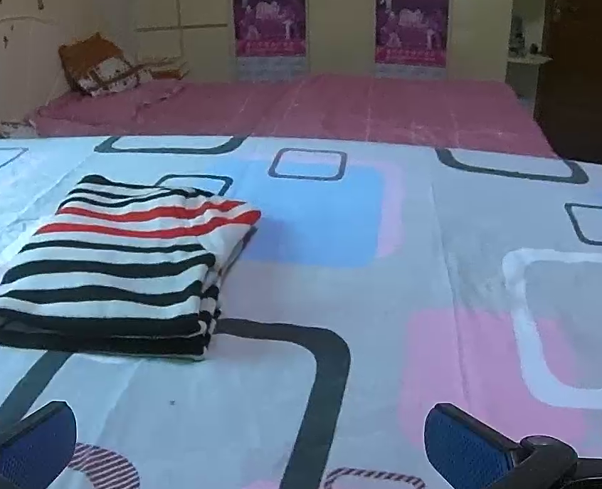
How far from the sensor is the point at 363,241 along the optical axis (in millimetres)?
529

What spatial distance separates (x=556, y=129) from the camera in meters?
3.145

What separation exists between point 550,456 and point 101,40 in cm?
247.9

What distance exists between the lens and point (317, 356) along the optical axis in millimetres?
380

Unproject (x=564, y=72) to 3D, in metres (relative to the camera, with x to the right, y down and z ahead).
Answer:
(1.705, -1.114, 2.998)

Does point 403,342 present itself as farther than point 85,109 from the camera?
No

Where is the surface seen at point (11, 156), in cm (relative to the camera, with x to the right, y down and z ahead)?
(-47.3, -15.2, 77.5)

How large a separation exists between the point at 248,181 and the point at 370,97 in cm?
134.8

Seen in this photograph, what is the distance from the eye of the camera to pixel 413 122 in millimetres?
1636

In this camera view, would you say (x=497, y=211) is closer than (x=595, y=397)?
No

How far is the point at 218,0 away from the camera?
2589 mm

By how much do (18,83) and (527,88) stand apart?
9.117ft

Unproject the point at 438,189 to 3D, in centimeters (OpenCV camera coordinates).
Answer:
(16.9, -6.8, 63.5)

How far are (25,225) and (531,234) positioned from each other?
1.887 ft

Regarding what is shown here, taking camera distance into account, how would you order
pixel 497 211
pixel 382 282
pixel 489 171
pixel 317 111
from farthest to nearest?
pixel 317 111 > pixel 489 171 > pixel 497 211 > pixel 382 282

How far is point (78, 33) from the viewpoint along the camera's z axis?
2047 millimetres

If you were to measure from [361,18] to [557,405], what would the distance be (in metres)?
2.607

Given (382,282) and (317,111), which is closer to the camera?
(382,282)

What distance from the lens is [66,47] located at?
6.404 feet

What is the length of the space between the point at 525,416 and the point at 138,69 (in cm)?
220.9

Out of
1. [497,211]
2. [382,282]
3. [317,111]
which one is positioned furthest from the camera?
[317,111]

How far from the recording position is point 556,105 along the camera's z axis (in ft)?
10.187

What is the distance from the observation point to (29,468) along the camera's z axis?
0.096m
